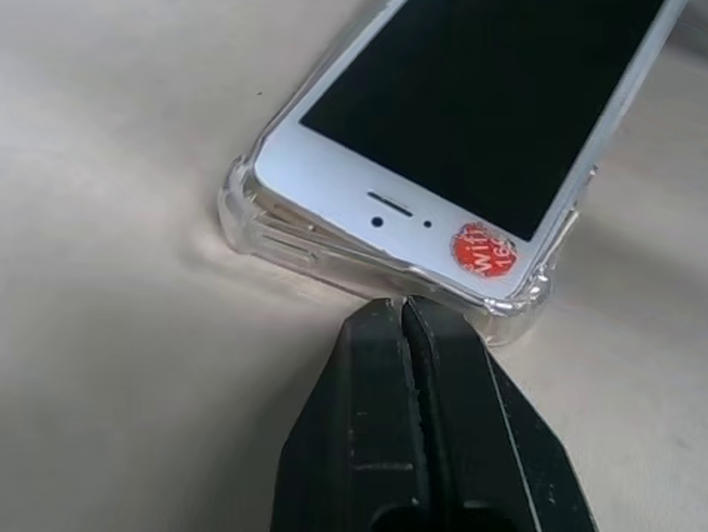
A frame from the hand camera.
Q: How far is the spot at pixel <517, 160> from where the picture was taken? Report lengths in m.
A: 0.116m.
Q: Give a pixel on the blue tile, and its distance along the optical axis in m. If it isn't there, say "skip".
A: skip
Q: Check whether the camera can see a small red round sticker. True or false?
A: True.
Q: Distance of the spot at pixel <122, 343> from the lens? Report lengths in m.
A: 0.100m.
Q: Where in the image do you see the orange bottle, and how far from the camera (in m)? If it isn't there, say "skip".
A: skip
